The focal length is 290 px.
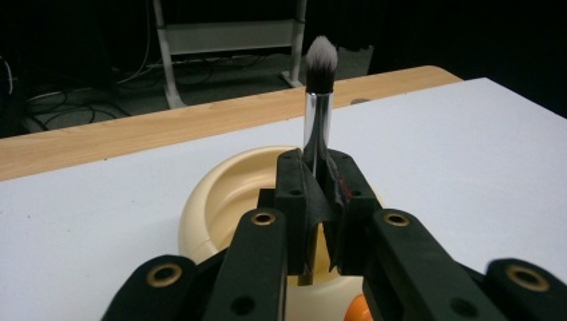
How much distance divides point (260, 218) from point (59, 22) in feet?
5.363

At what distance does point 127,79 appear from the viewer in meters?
1.697

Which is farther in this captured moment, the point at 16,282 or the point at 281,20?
the point at 281,20

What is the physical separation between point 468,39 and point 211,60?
1.532 meters

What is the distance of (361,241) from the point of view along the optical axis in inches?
3.11

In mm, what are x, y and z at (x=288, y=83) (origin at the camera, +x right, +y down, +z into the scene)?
(38, -511, 1932)

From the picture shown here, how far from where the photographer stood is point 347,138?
33.9cm

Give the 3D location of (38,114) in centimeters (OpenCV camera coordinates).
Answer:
(-119.7, -22.5, 140.6)

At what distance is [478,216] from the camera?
0.269 m

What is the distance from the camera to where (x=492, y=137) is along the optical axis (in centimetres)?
37.2

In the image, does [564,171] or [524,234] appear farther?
[564,171]

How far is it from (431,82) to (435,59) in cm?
95.9

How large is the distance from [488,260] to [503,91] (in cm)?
36.9

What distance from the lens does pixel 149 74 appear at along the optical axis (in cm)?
183.0

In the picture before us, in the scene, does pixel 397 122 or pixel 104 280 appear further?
pixel 397 122

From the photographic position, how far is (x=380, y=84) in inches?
19.32

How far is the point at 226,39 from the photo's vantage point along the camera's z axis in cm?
155.9

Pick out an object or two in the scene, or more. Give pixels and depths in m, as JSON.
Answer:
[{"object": "makeup brush", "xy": [318, 100], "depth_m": 0.093}]
